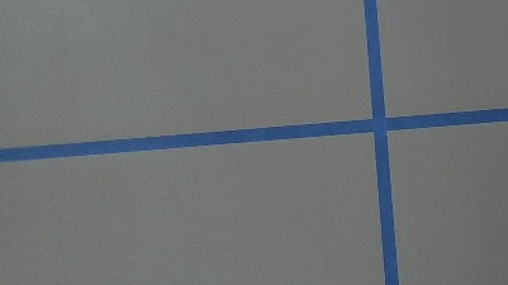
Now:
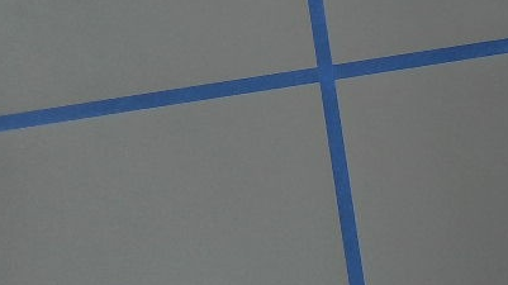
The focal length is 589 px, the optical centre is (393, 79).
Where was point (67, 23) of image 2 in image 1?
[164, 66]
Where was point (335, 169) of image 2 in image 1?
[381, 208]
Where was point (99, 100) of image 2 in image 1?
[184, 134]
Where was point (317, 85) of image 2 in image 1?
[371, 134]
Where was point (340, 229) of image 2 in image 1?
[382, 263]
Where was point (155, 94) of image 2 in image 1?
[232, 132]
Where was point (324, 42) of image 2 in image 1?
[380, 98]
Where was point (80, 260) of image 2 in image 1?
[155, 272]
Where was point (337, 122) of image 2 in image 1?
[386, 167]
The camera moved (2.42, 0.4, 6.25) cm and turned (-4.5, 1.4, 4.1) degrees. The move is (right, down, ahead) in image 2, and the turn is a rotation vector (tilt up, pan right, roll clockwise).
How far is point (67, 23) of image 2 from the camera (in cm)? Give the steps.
Same point in image 1: (164, 66)
Lens distortion: small
Corrected for the turn = (164, 66) rotated by (4.5, -1.4, -4.1) degrees = (144, 36)
Shift in x = 144 − 67 = 77 px
Pixels from centre = 144 − 393 = -249 px
Depth = (focal length × move right − pixels from centre × move ahead) / shift = (589 × 2.42 − (-249) × 6.25) / 77 = (1425.38 − (-1556.25)) / 77 = 2981.63 / 77 = 38.7 cm
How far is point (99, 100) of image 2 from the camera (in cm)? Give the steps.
Same point in image 1: (184, 134)
Lens distortion: small
Corrected for the turn = (184, 134) rotated by (4.5, -1.4, -4.1) degrees = (172, 103)
Shift in x = 172 − 99 = 73 px
Pixels from centre = 172 − 393 = -221 px
Depth = (focal length × move right − pixels from centre × move ahead) / shift = (589 × 2.42 − (-221) × 6.25) / 73 = (1425.38 − (-1381.25)) / 73 = 2806.63 / 73 = 38.4 cm
